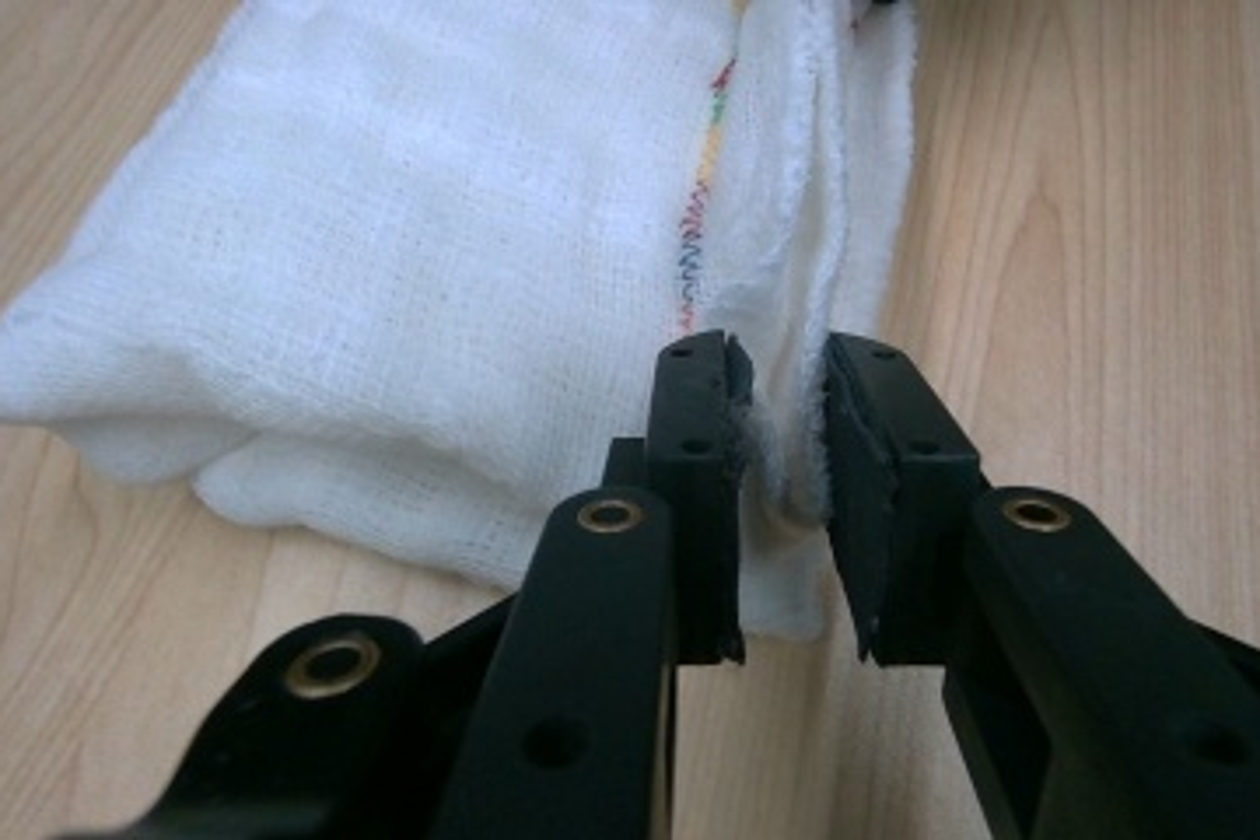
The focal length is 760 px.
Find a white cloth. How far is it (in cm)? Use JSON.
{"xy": [449, 197], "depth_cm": 10.6}
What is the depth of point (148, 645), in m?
0.122
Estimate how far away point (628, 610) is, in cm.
6.2
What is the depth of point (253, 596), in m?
0.124
